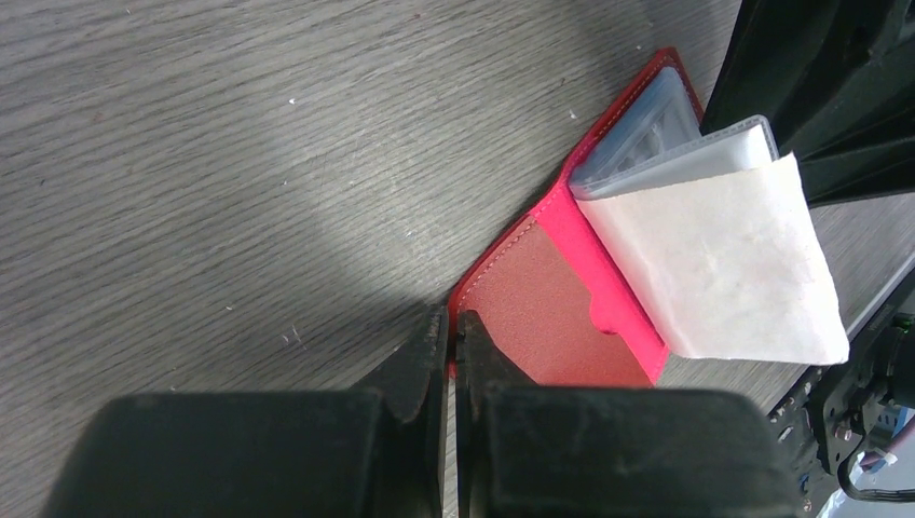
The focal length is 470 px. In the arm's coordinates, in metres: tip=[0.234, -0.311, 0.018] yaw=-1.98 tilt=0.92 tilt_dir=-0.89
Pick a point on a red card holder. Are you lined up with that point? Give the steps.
Red card holder: pixel (544, 288)
Where the gripper would land if lowered vertically: (443, 315)
Offset right in the picture ≈ 0.038 m
Offset up in the picture ≈ 0.007 m
Picture right, in the arm's axes = (cos(yaw), sin(yaw)) = (cos(-1.98), sin(-1.98)) = (-0.398, -0.917)
Picture up, in the arm's axes = (-sin(yaw), cos(yaw)) = (0.917, -0.398)
Move = offset right × picture right + offset up × picture up = 0.038 × (-0.398, -0.917) + 0.007 × (0.917, -0.398) = (-0.009, -0.038) m
Goal = tip + move = (0.234, -0.311) + (-0.009, -0.038) = (0.225, -0.349) m
Distance to move = √((-0.009)² + (-0.038)²) = 0.039 m
Lined up (within 0.02 m)? 0.039 ≥ 0.02, so no
